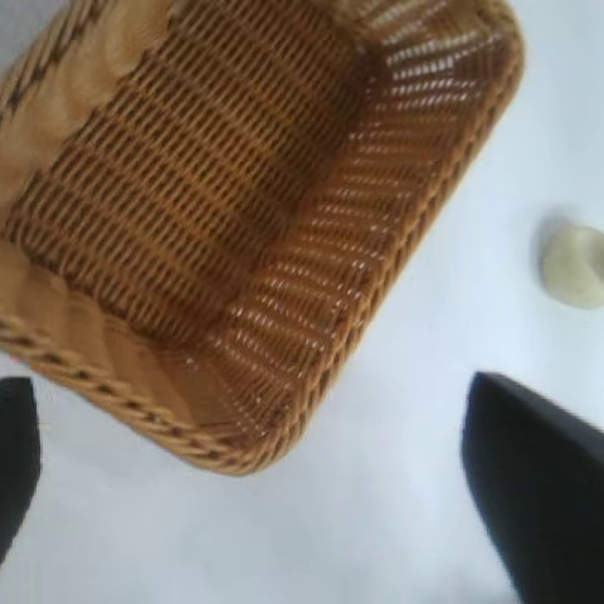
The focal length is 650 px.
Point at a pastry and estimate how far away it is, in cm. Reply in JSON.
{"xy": [583, 266], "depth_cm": 47.3}
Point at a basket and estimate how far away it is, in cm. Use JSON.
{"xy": [120, 404], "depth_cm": 25.2}
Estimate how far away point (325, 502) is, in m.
0.420
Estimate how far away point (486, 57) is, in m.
0.344
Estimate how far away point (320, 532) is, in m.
0.419
